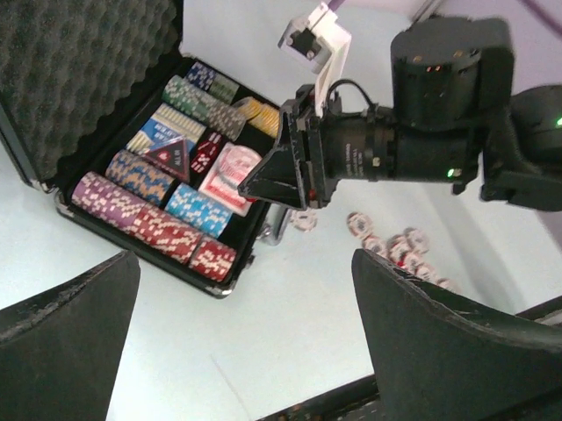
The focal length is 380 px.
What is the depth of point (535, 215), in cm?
71.7
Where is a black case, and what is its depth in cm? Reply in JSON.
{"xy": [134, 105], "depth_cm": 45.7}
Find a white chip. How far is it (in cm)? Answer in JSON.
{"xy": [416, 237], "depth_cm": 56.9}
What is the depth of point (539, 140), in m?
0.25
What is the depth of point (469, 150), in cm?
26.9
